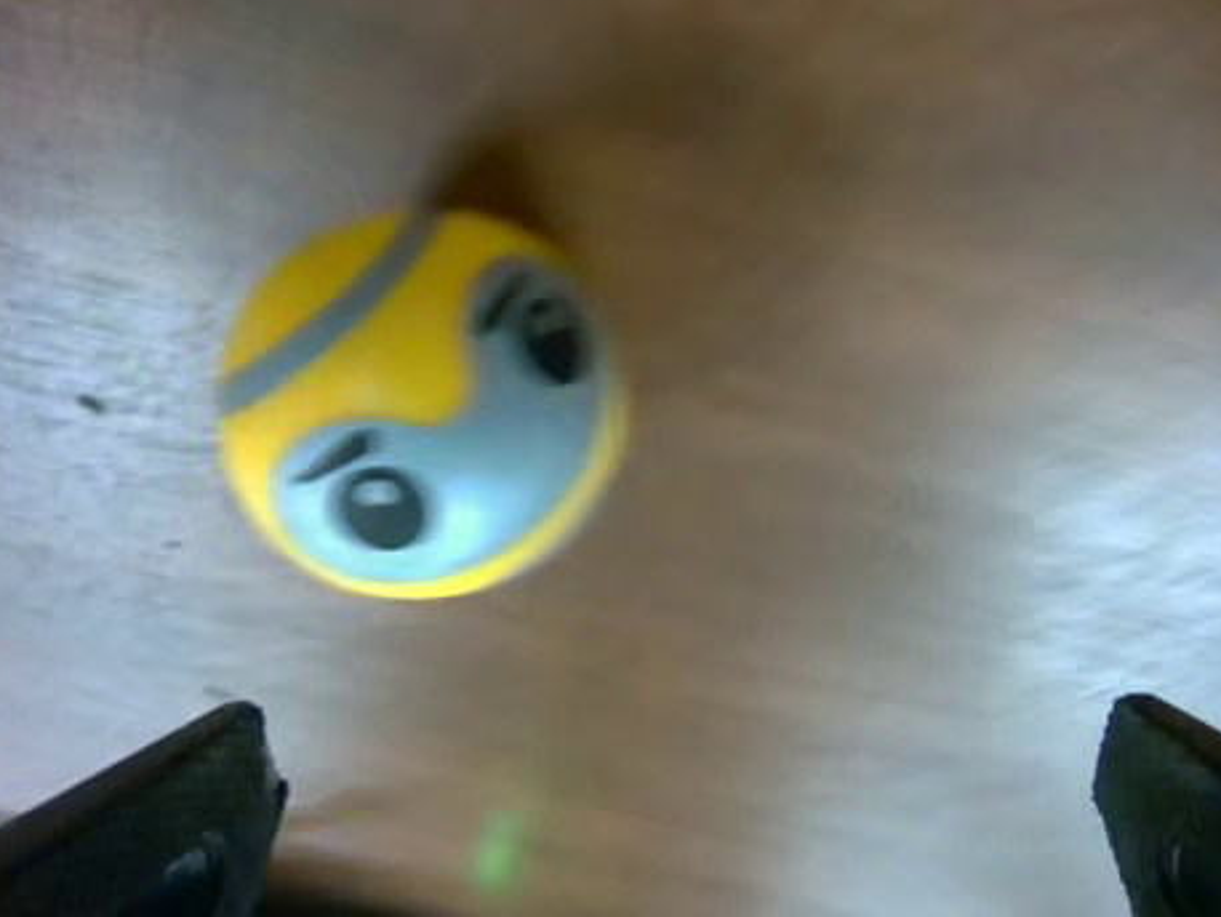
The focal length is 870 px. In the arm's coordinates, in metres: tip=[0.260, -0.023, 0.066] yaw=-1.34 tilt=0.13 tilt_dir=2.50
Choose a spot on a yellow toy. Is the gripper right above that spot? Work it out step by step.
Yellow toy: pixel (417, 387)
Going straight down, the gripper lands at: (733, 410)
Error right in the picture ≈ -0.035 m
Error up in the picture ≈ 0.030 m
Picture right, in the arm's axes = (cos(yaw), sin(yaw)) = (cos(-1.34), sin(-1.34)) = (0.229, -0.973)
Picture up, in the arm's axes = (-sin(yaw), cos(yaw)) = (0.973, 0.229)
Move = error right * picture right + error up * picture up = -0.035 * (0.229, -0.973) + 0.030 * (0.973, 0.229) = (0.021, 0.041) m
Goal = tip + move = (0.260, -0.023) + (0.021, 0.041) = (0.281, 0.018) m
Distance to move = sqrt(0.021^2 + 0.041^2) = 0.046 m
Lined up (within 0.02 m)? 0.046 >= 0.02, so no
